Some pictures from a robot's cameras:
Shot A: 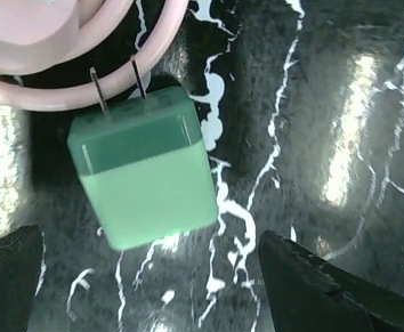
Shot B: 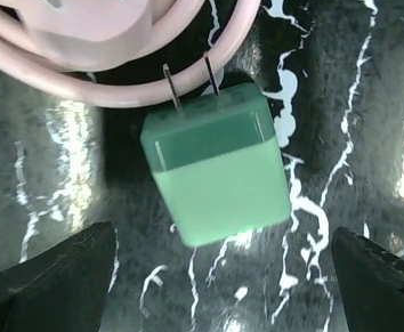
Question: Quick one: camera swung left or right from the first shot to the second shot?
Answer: left

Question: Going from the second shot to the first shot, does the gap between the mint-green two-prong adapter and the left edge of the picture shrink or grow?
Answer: shrink

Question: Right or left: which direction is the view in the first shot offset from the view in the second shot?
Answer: right

